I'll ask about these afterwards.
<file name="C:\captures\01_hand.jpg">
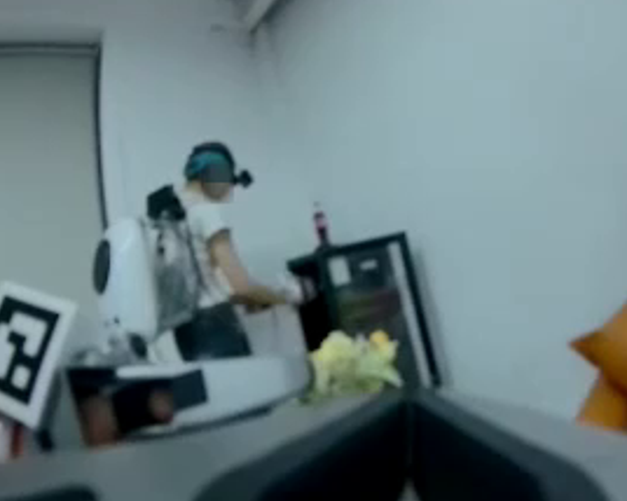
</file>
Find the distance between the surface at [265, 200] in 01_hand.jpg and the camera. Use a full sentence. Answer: The camera sees the surface at [265, 200] in 01_hand.jpg at a depth of 214 cm.
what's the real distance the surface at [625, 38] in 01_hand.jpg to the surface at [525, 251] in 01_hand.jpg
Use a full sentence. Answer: In the real scene, the surface at [625, 38] in 01_hand.jpg and the surface at [525, 251] in 01_hand.jpg are separated by 77 cm, point to point.
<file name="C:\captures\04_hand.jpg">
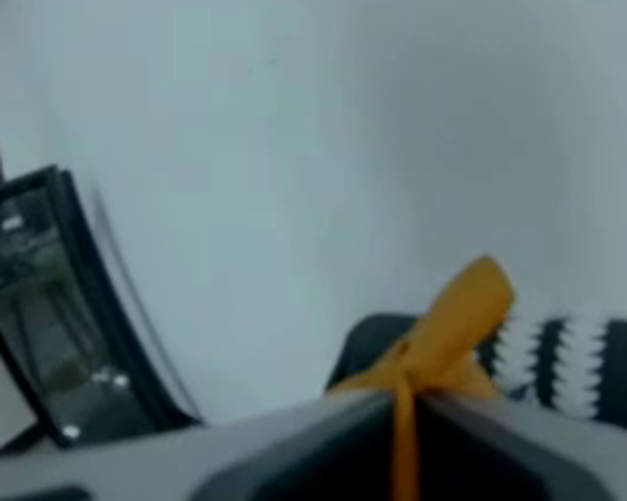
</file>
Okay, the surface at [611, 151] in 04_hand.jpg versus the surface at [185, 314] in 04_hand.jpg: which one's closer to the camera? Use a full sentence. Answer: Out of the surface at [611, 151] in 04_hand.jpg and the surface at [185, 314] in 04_hand.jpg, closest to the camera is the surface at [611, 151] in 04_hand.jpg.
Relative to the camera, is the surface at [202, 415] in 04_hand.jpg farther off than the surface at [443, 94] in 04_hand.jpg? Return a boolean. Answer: true
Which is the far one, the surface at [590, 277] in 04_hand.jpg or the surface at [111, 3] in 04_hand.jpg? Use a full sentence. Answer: Between the surface at [590, 277] in 04_hand.jpg and the surface at [111, 3] in 04_hand.jpg, the greater distance from the camera belongs to the surface at [111, 3] in 04_hand.jpg.
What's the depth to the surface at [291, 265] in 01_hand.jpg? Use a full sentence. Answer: The camera is separated from the surface at [291, 265] in 01_hand.jpg by 169 cm.
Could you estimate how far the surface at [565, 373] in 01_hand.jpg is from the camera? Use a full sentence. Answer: The camera sees the surface at [565, 373] in 01_hand.jpg at a depth of 99 cm.
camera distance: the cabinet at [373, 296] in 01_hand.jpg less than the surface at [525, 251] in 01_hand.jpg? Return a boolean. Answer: false
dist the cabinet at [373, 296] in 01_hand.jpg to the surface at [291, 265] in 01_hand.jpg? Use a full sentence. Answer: The 3D distance between the cabinet at [373, 296] in 01_hand.jpg and the surface at [291, 265] in 01_hand.jpg comes to 46 cm.
